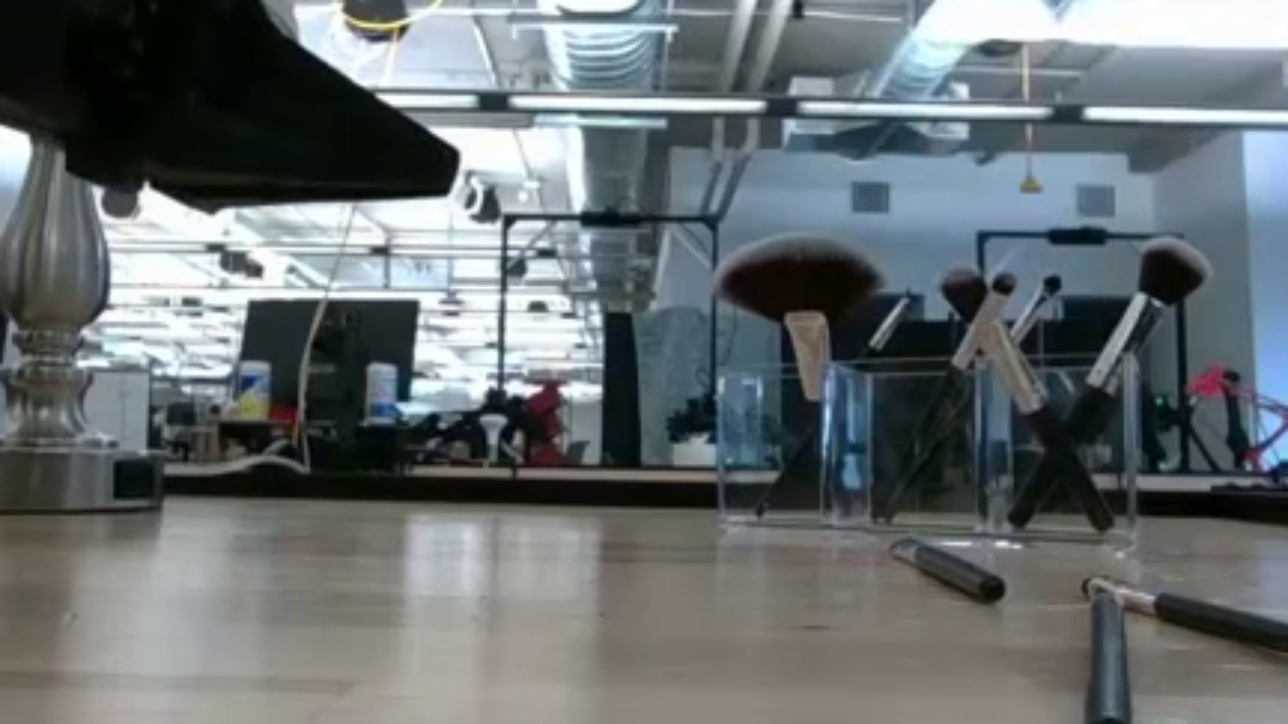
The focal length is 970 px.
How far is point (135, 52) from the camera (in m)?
0.222
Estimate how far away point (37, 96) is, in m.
0.178
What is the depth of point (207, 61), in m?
0.239
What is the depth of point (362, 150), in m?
0.257
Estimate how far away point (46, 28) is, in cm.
17.4
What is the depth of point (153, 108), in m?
0.224
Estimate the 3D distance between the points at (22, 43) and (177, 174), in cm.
6.4
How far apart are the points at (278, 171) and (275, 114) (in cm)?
1.5
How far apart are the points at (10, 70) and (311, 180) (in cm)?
8.5
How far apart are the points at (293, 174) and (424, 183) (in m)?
0.034
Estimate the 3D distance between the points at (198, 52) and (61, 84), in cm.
3.0
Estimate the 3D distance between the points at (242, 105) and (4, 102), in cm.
7.6
